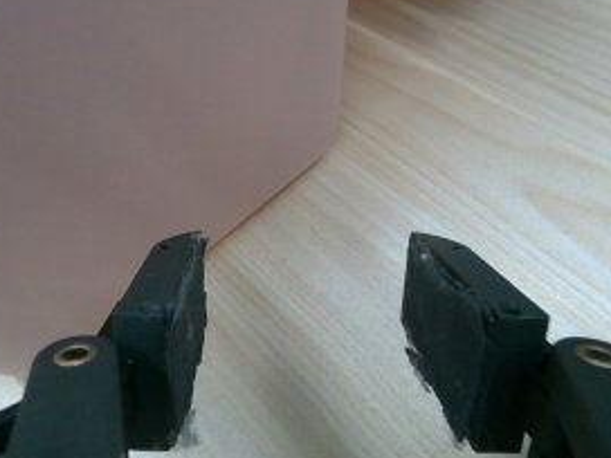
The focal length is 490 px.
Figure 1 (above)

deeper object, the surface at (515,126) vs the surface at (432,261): the surface at (515,126)
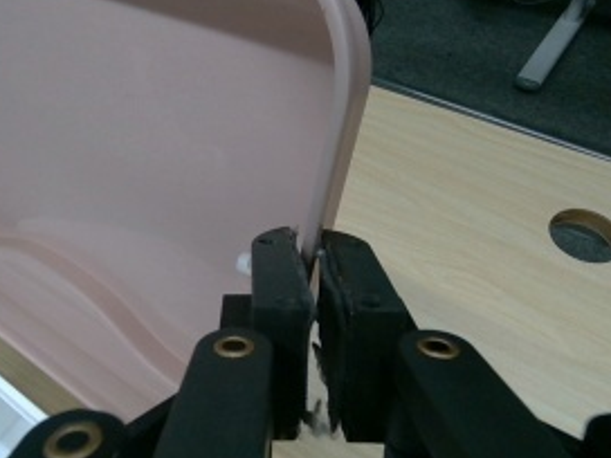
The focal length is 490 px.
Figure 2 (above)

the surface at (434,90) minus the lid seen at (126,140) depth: 1334 millimetres
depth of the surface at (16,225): 209 millimetres
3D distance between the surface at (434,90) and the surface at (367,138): 1166 millimetres
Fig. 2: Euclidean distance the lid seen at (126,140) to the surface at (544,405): 277 millimetres
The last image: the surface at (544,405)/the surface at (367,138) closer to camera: the surface at (544,405)
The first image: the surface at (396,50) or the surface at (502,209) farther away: the surface at (396,50)
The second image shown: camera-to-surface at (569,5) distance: 1668 millimetres
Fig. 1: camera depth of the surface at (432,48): 218 millimetres
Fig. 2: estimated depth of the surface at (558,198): 395 millimetres
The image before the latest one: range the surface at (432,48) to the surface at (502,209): 85 millimetres
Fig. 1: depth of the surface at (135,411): 72 millimetres
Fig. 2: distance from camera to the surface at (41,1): 178 millimetres
